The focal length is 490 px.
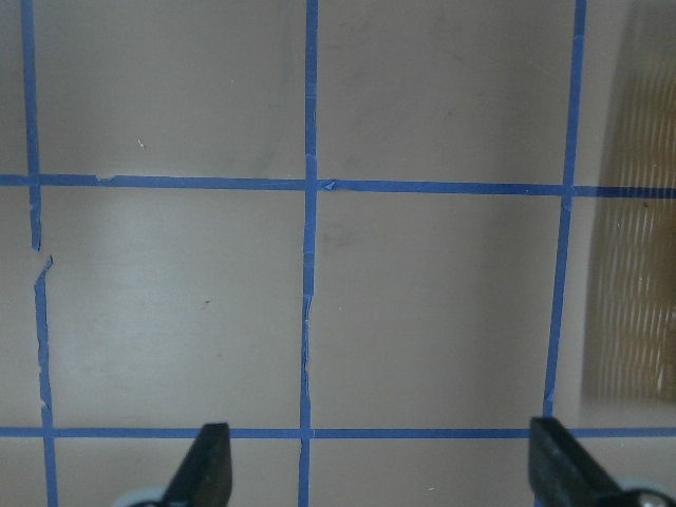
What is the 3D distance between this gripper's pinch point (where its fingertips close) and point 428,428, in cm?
35.2

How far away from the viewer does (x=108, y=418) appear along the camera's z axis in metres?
0.466

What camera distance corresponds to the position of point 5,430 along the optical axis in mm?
463

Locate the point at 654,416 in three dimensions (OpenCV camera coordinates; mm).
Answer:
(314, 169, 491)

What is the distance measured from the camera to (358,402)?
1.562ft

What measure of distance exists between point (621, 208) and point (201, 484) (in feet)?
1.523

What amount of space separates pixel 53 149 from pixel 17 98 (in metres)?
0.051

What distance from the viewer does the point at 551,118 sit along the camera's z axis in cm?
44.5

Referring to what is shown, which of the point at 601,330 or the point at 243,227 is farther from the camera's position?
the point at 601,330

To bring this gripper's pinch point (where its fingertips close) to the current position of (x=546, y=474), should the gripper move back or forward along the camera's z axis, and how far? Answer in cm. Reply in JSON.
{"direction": "back", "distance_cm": 2.7}

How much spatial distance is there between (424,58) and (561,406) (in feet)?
1.183

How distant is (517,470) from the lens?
494 millimetres

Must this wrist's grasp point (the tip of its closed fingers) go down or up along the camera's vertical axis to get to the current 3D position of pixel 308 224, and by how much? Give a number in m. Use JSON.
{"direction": "up", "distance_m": 0.084}

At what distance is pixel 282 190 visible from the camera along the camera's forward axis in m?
0.443

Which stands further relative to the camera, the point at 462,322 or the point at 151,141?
the point at 462,322

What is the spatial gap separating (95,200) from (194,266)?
0.344 ft

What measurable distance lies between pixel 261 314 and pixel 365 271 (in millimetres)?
106

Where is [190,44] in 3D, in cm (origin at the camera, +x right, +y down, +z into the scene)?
(-13.3, -17.8, 42.2)

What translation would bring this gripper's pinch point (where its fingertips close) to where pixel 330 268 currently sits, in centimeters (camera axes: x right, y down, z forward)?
(-2.4, -4.3, 29.6)

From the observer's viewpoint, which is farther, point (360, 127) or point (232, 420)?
point (232, 420)

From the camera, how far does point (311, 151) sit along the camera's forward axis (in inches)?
17.31

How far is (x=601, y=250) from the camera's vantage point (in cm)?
46.5

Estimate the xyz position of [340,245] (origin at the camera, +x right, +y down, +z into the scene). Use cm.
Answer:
(-0.4, -0.4, 45.3)

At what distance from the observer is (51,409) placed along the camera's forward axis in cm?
46.2

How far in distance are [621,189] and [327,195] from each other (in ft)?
0.904
